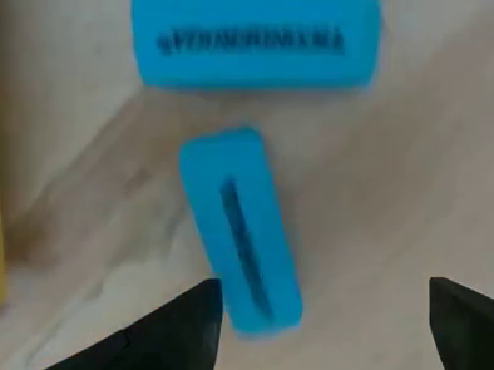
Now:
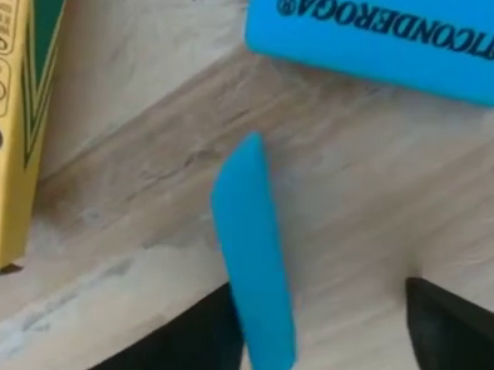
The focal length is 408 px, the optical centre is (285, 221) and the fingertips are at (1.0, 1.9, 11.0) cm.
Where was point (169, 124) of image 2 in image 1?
[105, 157]
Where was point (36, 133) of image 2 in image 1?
out of view
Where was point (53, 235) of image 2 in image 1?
[30, 276]
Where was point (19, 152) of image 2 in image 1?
out of view
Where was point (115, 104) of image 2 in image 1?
[55, 152]
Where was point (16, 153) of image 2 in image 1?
out of view
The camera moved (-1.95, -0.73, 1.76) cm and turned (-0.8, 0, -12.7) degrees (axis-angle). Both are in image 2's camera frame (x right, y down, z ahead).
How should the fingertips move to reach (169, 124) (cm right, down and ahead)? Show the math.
In image 1: (105, 157)
Lens distortion: small
With the camera's turn undone = (105, 157) rotated by (0.8, 0, 12.7) degrees = (124, 113)
Disparity in x = 124 - 169 = -45 px
Pixels from centre = 124 - 285 = -161 px
Depth = (focal length * move right - pixels from centre * move ahead) / disparity = (408 * (-1.95) - (-161) * 1.76) / (-45) = (-795.6 - (-283.36)) / (-45) = -512.24 / (-45) = 11.4 cm
Right of the camera = (x - centre x) * depth / focal length = (169 - 285) * 11.4 / 408 = -3.2 cm
Down from the camera = (y - centre y) * depth / focal length = (124 - 221) * 11.4 / 408 = -2.7 cm
From the fingertips = (right, down, depth) - fingertips = (-3.2, -2.7, 11.4) - (1.0, 1.9, 11.0) = (-4.2, -4.6, 0.4) cm
Between the fingers? no
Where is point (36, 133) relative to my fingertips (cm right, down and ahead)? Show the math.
In image 1: out of view, so can't triangulate
Depth by eye: about 9.9 cm
Right of the camera = (x - centre x) * depth / focal length = (36 - 285) * 9.9 / 408 = -6.0 cm
Down from the camera = (y - centre y) * depth / focal length = (133 - 221) * 9.9 / 408 = -2.1 cm
From the fingertips = (right, down, depth) - fingertips = (-6.0, -2.1, 9.9) - (1.0, 1.9, 11.0) = (-7.0, -4.0, -1.1) cm
Between the fingers? no
